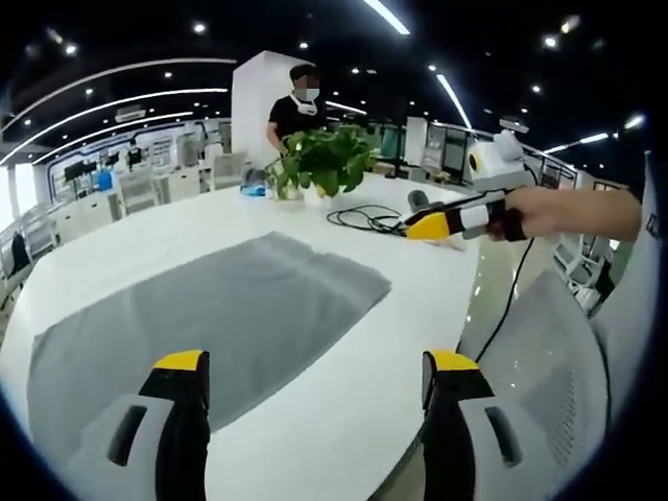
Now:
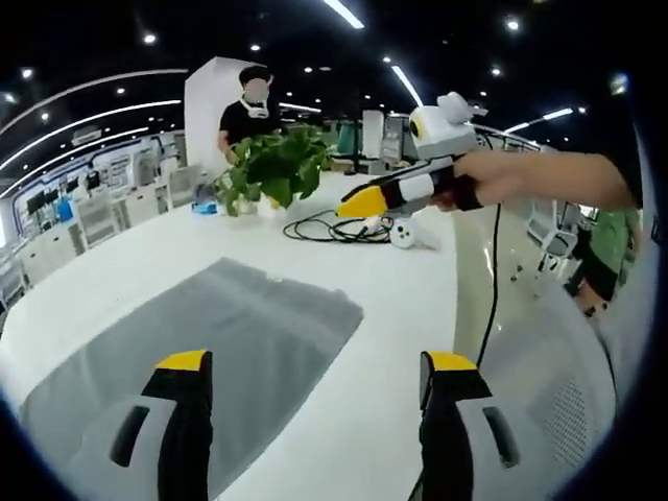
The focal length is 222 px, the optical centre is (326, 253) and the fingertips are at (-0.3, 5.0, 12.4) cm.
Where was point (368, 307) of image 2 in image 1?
[395, 283]
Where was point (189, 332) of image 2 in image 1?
[237, 284]
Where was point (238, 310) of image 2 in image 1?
[286, 271]
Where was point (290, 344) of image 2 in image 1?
[328, 301]
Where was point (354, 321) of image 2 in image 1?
[382, 291]
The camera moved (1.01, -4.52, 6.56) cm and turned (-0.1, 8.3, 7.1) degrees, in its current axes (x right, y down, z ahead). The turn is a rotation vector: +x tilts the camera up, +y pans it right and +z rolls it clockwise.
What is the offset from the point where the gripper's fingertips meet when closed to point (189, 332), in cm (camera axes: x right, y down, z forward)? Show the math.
Match in image 1: (237, 284)
Lens distortion: too large to triangulate
Estimated depth ≈ 27.7 cm
Right of the camera ≈ -21.0 cm
Down from the camera ≈ 12.0 cm
Offset = (right, down, depth) - fingertips = (-21.0, 12.0, 27.7) - (-0.3, 5.0, 12.4) = (-20.7, 7.0, 15.3) cm
Would the fingertips close on that exact spot? no
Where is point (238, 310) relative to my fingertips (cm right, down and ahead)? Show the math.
Match in image 1: (286, 271)
Lens distortion: too large to triangulate
Estimated depth ≈ 33.2 cm
Right of the camera ≈ -14.3 cm
Down from the camera ≈ 9.2 cm
Offset = (right, down, depth) - fingertips = (-14.3, 9.2, 33.2) - (-0.3, 5.0, 12.4) = (-14.0, 4.2, 20.8) cm
Would the fingertips close on that exact spot? no
